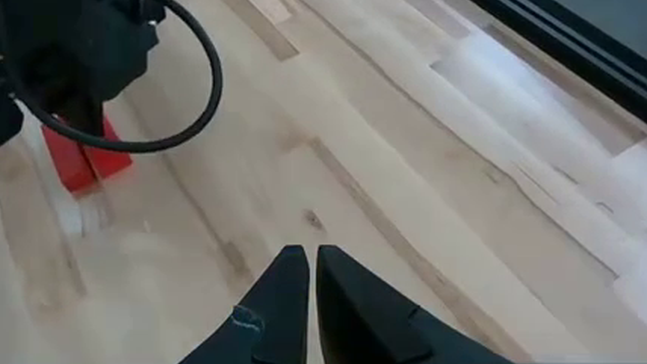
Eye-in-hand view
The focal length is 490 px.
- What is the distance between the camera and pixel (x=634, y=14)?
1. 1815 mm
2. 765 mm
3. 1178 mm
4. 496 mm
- 1
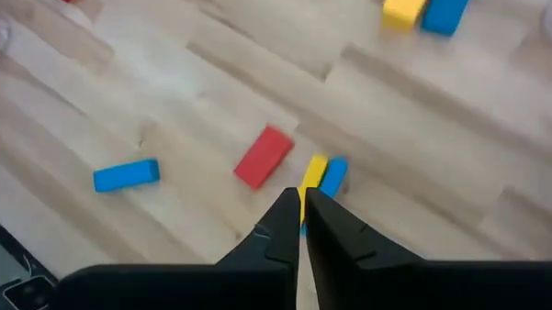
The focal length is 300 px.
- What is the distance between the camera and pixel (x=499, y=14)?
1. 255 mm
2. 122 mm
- 1
